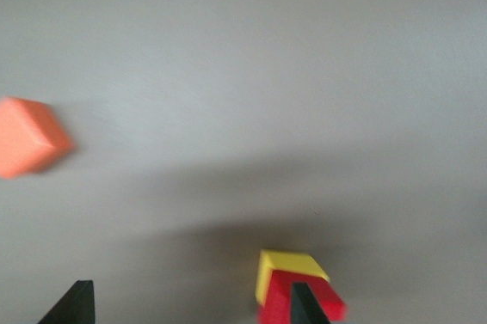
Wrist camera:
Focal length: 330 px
Q1. Distance between end-effector fingertips and the orange cube (centimetres)? A rough figure will do.
A1. 20

